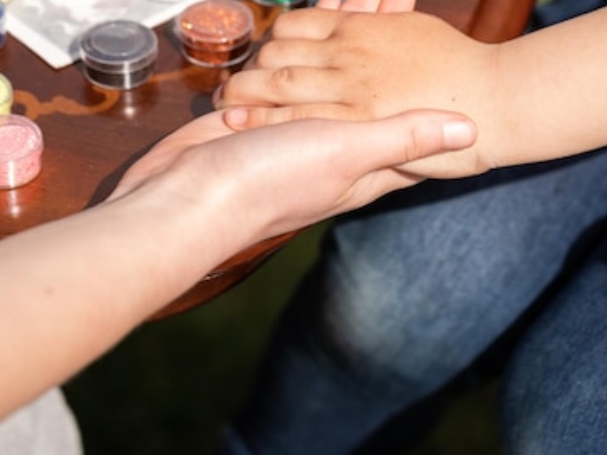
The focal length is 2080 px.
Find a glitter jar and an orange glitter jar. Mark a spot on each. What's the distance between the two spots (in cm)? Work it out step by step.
Glitter jar: at (4, 150), depth ≈ 72.5 cm
Orange glitter jar: at (214, 32), depth ≈ 77.9 cm
Gap in the image plane ≈ 8.2 cm
Depth gap = 77.9 - 72.5 = 5.4 cm
Distance = sqrt(gap in the image plane^2 + depth gap^2) = sqrt(8.2^2 + 5.4^2) = 9.8 cm
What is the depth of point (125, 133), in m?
0.750
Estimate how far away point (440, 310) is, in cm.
88.0
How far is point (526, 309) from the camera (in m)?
0.881
